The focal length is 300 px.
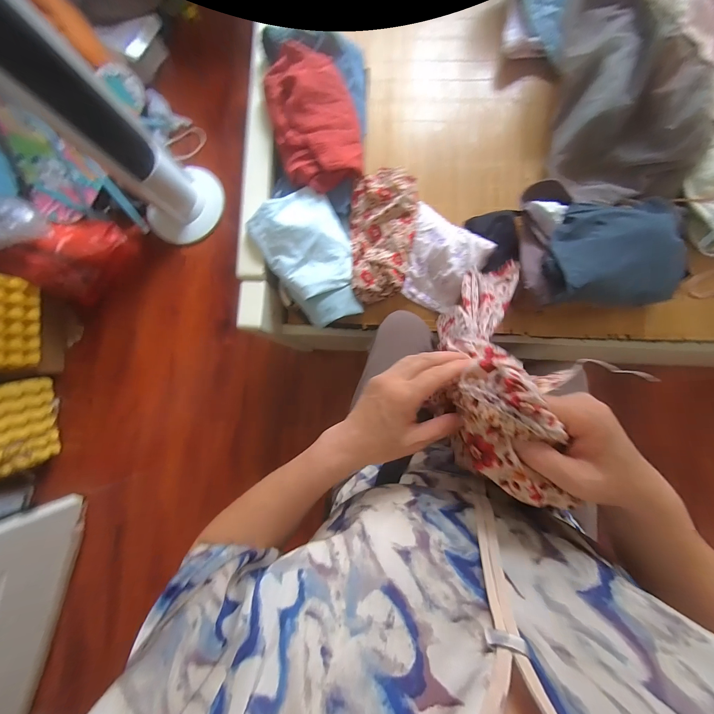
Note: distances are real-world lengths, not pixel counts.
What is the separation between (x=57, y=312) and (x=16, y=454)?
490 mm

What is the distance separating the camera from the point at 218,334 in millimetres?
1108

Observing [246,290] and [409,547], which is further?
[246,290]

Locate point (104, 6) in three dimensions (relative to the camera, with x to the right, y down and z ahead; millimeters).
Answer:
(-904, -1257, 1076)

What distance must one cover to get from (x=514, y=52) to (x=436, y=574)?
3.186 ft

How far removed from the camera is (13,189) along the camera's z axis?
3.342 feet

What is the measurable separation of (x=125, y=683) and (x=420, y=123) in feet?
2.959

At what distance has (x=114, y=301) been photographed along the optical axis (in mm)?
1152

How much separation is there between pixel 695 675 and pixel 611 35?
2.891 ft

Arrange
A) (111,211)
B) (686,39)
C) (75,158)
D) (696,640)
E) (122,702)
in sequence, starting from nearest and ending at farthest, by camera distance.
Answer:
(122,702) < (696,640) < (686,39) < (75,158) < (111,211)

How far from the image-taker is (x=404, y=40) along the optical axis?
688 millimetres

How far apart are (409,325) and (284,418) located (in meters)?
0.782

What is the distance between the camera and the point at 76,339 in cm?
112.6

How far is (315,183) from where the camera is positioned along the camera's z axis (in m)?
0.584

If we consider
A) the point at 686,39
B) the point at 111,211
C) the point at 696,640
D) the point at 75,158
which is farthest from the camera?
the point at 111,211

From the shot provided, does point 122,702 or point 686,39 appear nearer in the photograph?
point 122,702

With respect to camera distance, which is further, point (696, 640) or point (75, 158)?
point (75, 158)

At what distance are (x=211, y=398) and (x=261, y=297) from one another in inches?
26.77

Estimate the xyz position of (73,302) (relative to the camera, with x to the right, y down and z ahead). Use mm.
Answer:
(-1030, -200, 1092)

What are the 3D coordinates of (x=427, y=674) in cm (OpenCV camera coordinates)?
(4.2, 18.8, 17.8)

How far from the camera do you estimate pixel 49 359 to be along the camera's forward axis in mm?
1072

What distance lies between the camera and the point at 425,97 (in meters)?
0.680

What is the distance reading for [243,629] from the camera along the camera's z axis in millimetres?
204
